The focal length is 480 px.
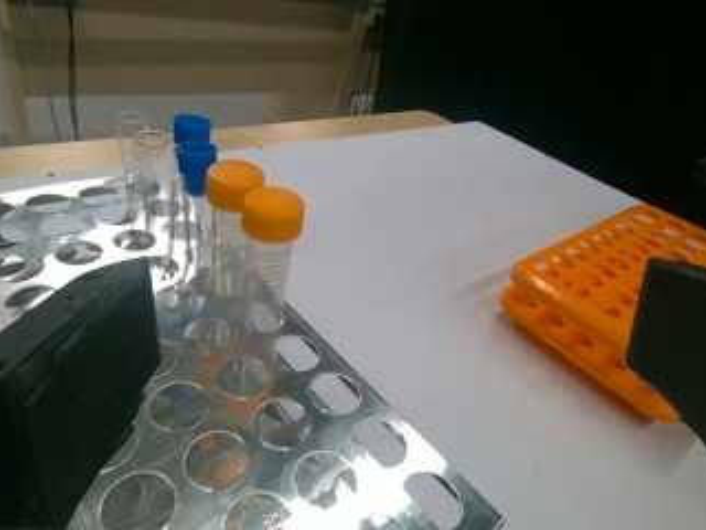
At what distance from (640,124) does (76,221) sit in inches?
48.15

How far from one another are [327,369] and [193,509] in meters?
0.068

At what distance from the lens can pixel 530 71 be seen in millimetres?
1320

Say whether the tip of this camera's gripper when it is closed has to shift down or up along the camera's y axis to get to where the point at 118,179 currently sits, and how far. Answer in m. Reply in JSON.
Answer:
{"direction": "up", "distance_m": 0.053}

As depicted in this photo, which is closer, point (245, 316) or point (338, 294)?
point (245, 316)

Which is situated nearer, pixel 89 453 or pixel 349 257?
pixel 89 453

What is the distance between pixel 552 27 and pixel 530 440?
4.178ft

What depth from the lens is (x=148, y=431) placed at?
0.143 meters

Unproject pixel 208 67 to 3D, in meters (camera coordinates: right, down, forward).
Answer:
(-0.491, -0.670, 1.599)

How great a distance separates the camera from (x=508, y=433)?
10.44 inches

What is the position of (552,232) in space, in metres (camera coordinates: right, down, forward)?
(0.199, -0.032, 0.483)

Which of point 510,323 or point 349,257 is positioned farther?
point 349,257

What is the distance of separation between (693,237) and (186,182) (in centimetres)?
43.0

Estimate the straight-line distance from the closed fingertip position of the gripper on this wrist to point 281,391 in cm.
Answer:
7.4

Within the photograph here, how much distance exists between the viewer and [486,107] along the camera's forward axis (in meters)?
1.467

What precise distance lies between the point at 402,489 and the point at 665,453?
0.214m

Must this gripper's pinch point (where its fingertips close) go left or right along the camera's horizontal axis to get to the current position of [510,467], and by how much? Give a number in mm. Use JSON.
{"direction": "right", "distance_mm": 74}

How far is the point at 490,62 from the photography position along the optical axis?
4.668ft

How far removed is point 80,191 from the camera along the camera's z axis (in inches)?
9.41

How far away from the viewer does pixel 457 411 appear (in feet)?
0.886

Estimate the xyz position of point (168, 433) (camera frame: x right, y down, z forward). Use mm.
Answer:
(-57, 52, 144)

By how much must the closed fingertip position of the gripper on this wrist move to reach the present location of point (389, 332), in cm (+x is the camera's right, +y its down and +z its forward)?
(1.6, 3.7, 20.0)

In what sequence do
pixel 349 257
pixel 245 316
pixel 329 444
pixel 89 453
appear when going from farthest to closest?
1. pixel 349 257
2. pixel 245 316
3. pixel 329 444
4. pixel 89 453

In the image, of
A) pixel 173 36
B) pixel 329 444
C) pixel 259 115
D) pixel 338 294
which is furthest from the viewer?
pixel 259 115

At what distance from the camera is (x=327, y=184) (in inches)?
18.40

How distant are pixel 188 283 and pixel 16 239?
3.02 inches

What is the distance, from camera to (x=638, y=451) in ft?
0.902
